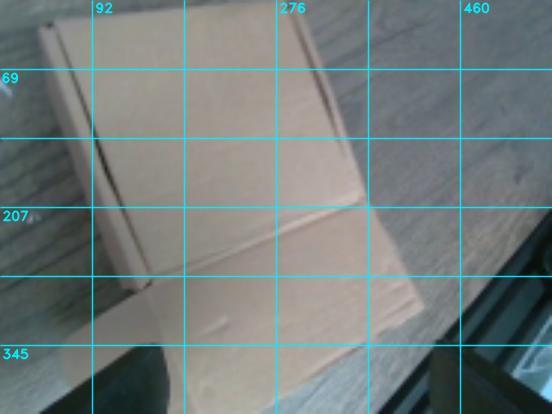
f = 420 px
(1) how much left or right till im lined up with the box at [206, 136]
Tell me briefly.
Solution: 3.6 centimetres to the left or so.
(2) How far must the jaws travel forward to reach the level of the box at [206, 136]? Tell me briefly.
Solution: Around 9.3 centimetres to go.
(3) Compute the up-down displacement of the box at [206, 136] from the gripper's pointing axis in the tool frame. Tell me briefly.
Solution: Shift 2.9 centimetres up to line up.
